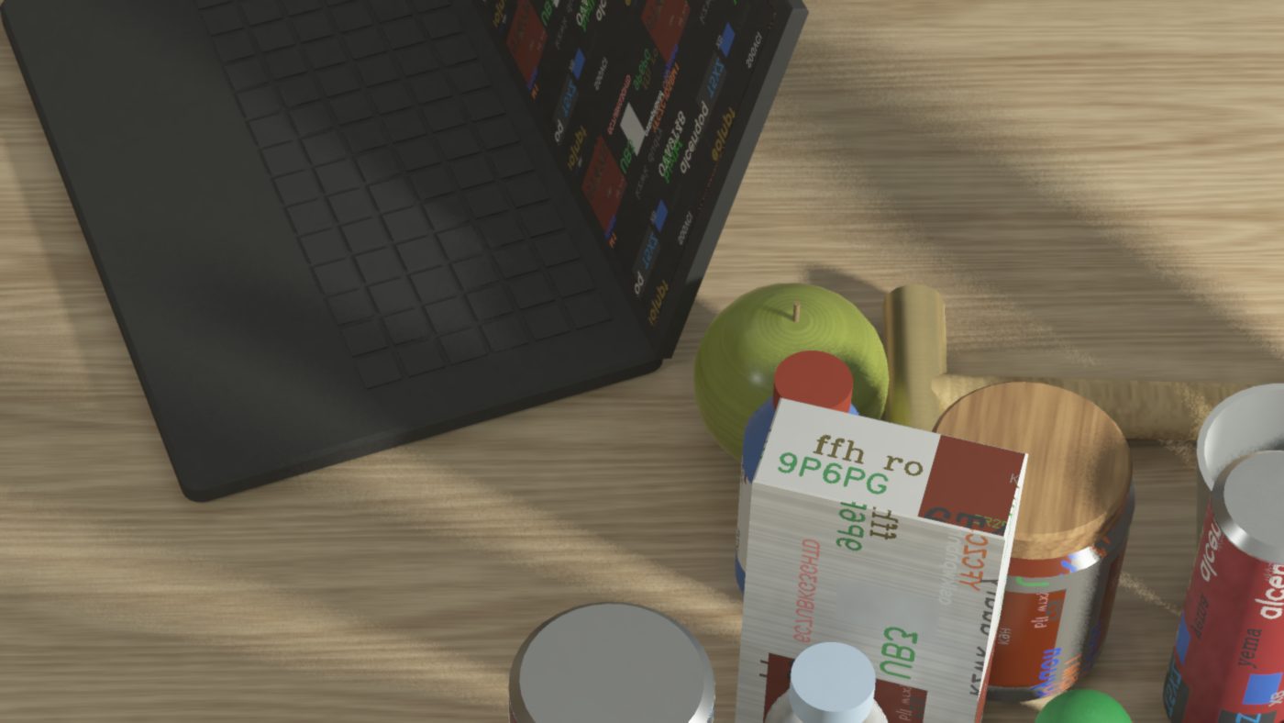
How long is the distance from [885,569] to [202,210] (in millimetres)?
422

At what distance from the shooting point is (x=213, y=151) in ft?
4.80

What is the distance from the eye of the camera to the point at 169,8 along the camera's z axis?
152.2 cm

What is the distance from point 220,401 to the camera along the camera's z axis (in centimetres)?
136.8

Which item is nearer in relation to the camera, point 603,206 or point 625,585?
point 625,585

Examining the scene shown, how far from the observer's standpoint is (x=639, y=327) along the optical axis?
140.0cm

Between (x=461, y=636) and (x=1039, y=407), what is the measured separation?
25.0cm

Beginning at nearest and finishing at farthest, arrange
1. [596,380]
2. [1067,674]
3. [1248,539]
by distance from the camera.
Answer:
1. [1248,539]
2. [1067,674]
3. [596,380]

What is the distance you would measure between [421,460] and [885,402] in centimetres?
19.7

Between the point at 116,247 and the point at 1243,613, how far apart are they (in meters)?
0.52

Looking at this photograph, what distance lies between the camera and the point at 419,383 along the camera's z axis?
1377mm

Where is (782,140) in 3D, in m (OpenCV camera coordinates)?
(0.064, -0.101, 1.491)

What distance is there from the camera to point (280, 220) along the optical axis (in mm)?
1436

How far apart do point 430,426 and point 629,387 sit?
89 millimetres

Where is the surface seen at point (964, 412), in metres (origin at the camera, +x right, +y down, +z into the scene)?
(0.124, 0.020, 1.247)

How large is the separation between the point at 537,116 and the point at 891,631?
0.38 m

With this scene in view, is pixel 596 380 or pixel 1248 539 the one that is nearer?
pixel 1248 539

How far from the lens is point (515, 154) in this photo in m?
1.46

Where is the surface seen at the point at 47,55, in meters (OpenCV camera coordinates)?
(-0.274, -0.141, 1.500)

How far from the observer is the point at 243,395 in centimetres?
137.1

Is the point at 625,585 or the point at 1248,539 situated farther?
the point at 625,585

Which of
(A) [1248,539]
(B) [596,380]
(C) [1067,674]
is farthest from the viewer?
(B) [596,380]

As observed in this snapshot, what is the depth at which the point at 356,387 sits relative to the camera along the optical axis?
1.38m
